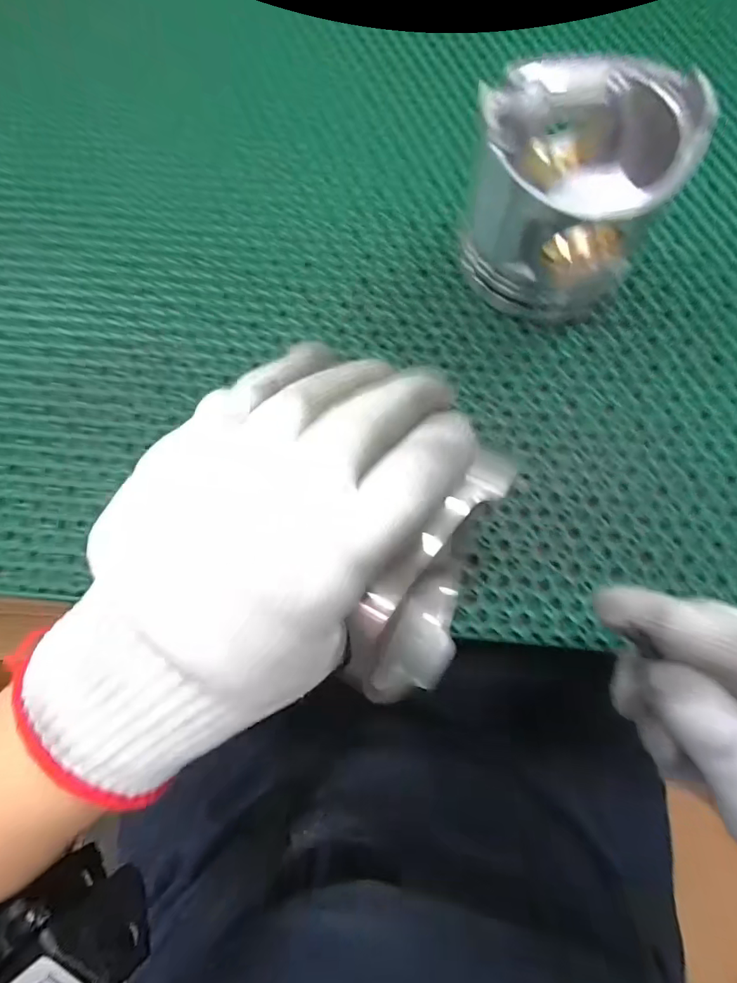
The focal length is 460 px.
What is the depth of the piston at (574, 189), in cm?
27.9
